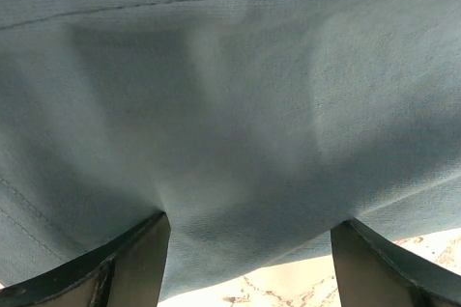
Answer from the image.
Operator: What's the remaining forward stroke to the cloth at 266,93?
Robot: Approximately 18 millimetres.
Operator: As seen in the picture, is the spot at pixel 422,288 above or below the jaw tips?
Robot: Below.
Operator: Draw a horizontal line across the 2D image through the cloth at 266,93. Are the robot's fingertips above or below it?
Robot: Below.
